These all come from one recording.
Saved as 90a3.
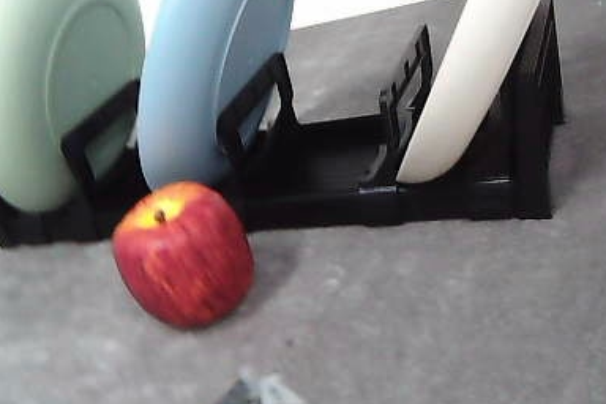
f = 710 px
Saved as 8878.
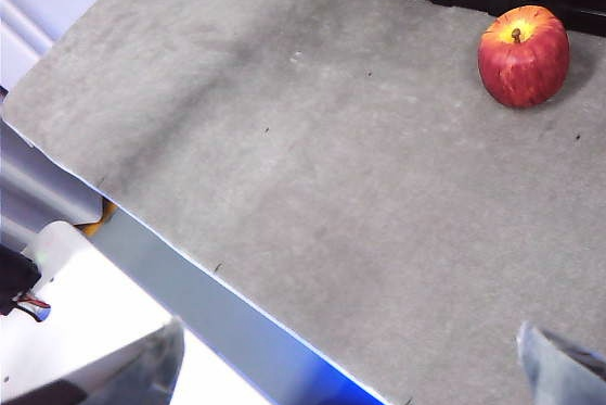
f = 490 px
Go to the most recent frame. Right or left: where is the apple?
right
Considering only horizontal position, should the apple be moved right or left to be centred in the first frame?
right
